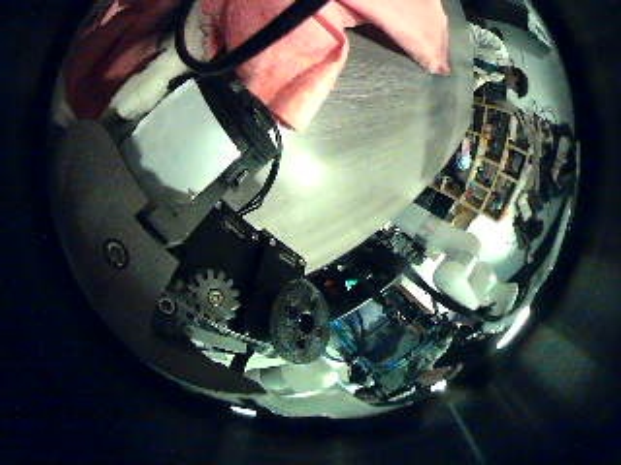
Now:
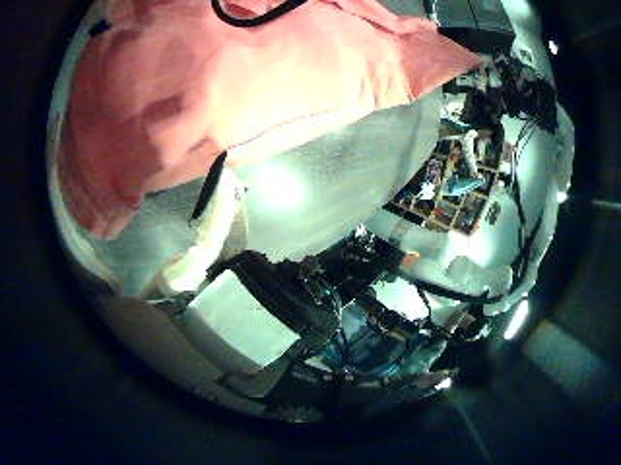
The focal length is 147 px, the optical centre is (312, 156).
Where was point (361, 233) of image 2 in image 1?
[388, 226]
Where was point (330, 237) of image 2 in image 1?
[345, 245]
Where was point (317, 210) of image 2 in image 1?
[325, 225]
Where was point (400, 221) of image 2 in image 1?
[427, 220]
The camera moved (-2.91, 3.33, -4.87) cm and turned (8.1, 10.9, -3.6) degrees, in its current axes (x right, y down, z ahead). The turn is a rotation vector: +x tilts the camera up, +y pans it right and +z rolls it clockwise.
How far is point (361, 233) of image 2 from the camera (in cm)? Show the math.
Match in image 1: (388, 226)
Lens distortion: too large to triangulate
Depth by eye: about 49.5 cm
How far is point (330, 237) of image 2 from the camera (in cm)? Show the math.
Match in image 1: (345, 245)
Lens distortion: too large to triangulate
Depth by eye: about 25.6 cm
